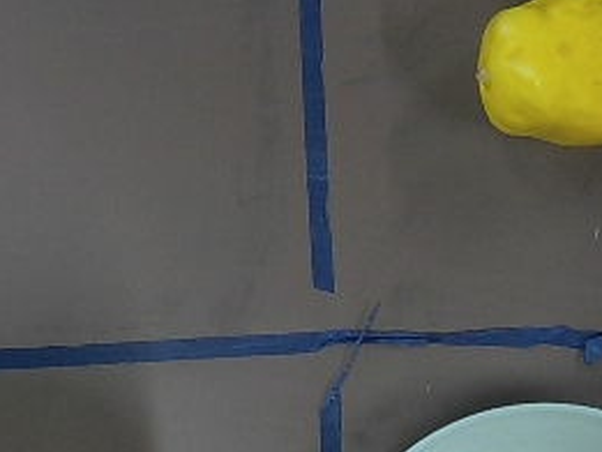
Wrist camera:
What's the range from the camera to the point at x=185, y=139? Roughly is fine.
20 in

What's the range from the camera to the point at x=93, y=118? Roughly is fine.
20 in

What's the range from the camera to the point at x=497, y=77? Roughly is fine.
18 in

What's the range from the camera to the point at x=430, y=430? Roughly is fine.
20 in

